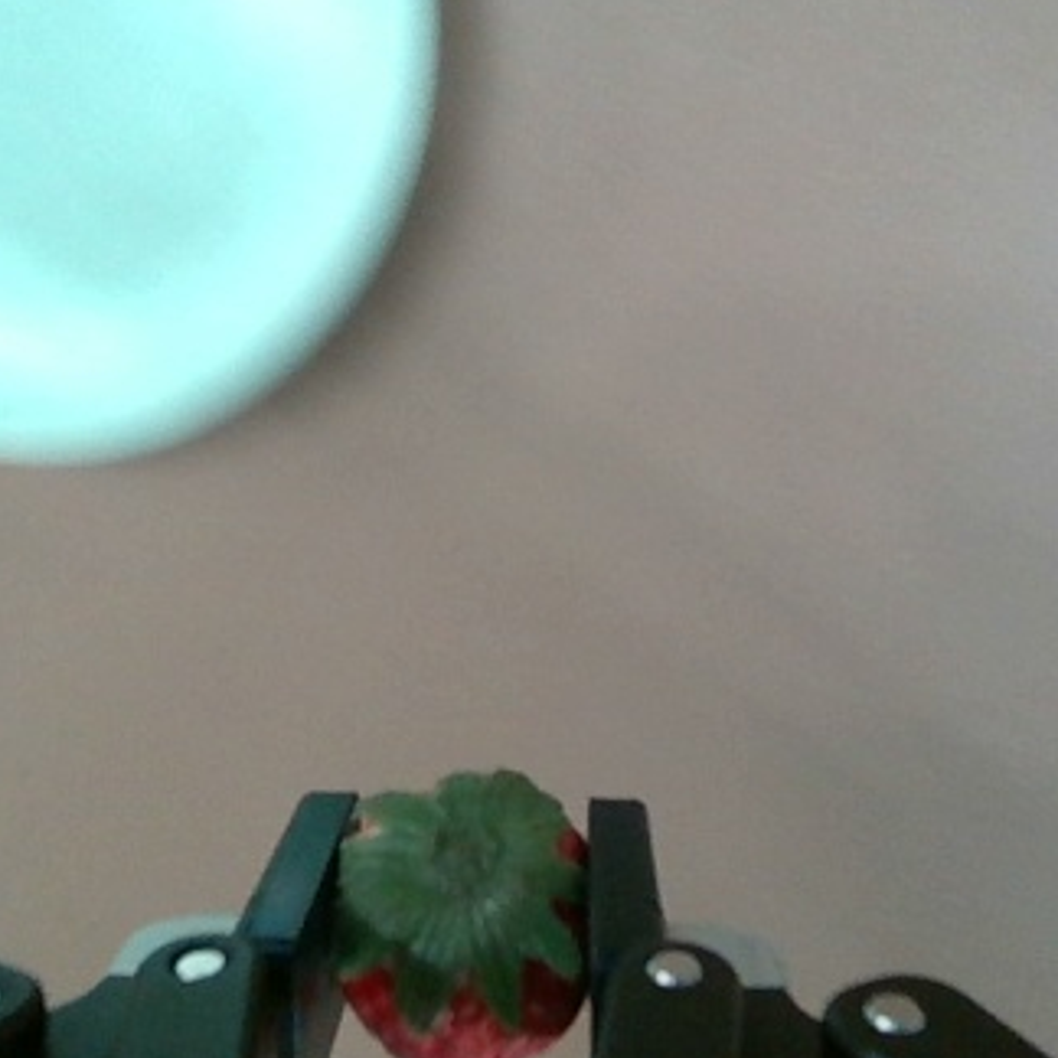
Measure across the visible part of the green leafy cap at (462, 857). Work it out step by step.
Real span ≈ 2.5 cm
Edge pixels: (462, 775), (462, 984)
Span in pixels = 984 - 775 = 209 px
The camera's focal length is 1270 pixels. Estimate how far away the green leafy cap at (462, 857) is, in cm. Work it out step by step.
Distance = focal length · real span / span in pixels = 1270 · 2.5 / 209 = 15.2 cm
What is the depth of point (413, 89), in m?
0.257
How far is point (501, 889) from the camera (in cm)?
14.2
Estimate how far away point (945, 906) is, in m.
0.319
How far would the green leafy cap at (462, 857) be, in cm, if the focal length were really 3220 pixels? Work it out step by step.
Distance = focal length · real span / span in pixels = 3220 · 2.5 / 209 = 38.5 cm
